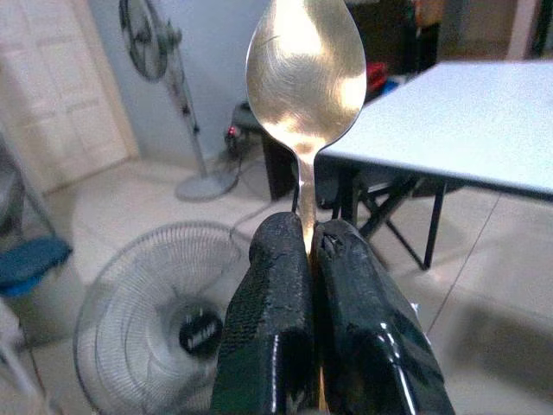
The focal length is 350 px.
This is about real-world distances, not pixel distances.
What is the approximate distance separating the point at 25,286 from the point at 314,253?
1.076 metres

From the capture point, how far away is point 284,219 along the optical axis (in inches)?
3.84

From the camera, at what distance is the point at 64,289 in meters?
0.984

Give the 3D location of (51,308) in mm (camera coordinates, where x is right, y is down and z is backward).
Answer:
(-633, 280, -970)

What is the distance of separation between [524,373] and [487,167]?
0.666m

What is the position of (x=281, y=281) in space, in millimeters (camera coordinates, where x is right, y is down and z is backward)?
(0, 14, -66)

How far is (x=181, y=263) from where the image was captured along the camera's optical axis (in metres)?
0.724

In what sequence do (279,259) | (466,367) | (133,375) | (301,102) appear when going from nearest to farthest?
(279,259) < (301,102) < (133,375) < (466,367)

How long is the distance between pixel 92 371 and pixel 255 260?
0.688m

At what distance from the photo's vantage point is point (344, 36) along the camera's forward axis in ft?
0.379

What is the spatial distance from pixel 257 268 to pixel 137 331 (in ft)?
2.262

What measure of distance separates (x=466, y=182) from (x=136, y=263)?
581 mm

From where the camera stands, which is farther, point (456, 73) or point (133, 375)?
point (456, 73)

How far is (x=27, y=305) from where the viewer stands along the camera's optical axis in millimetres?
935

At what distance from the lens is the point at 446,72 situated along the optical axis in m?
0.892

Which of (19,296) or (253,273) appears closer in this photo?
(253,273)

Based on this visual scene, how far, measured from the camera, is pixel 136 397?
2.095ft

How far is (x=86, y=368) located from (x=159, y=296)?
168mm

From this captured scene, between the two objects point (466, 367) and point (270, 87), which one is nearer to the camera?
point (270, 87)

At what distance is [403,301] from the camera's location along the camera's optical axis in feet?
0.208

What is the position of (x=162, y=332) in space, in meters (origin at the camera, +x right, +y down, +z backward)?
(-0.227, 0.244, -0.683)

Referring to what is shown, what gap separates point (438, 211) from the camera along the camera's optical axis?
3.331 ft

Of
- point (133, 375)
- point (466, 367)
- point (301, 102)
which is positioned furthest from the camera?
point (466, 367)
